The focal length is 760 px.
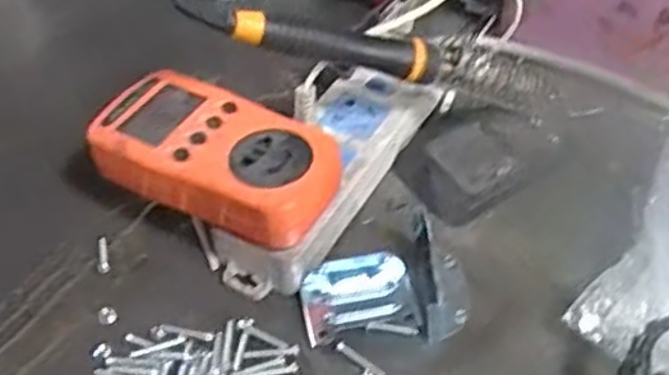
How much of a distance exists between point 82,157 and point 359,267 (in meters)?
0.20

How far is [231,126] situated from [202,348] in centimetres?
11.4

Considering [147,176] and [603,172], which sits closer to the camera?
[147,176]

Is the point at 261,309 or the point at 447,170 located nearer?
the point at 261,309

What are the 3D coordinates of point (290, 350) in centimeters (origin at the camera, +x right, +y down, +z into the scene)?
(-2.2, 8.1, 38.5)

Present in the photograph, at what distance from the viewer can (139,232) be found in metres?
0.44

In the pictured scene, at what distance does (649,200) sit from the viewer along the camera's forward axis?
41.9 cm

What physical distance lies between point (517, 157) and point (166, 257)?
21.7cm

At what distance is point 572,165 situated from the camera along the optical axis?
0.46 m

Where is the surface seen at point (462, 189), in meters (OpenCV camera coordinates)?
(0.077, 0.001, 0.451)

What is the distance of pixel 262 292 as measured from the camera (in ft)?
1.34

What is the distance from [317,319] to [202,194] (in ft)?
0.28

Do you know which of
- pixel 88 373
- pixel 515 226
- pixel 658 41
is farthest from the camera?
pixel 658 41

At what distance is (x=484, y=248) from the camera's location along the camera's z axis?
1.418 feet

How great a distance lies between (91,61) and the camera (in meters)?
0.59

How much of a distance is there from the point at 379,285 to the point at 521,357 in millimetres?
81

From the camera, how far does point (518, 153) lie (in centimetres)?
46.8

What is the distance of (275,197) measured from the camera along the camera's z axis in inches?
14.36

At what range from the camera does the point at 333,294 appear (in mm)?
405

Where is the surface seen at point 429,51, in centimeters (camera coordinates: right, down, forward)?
(5.3, -7.5, 41.4)

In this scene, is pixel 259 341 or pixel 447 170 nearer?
pixel 259 341

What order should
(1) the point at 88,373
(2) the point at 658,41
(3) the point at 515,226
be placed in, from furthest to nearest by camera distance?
(2) the point at 658,41 → (3) the point at 515,226 → (1) the point at 88,373
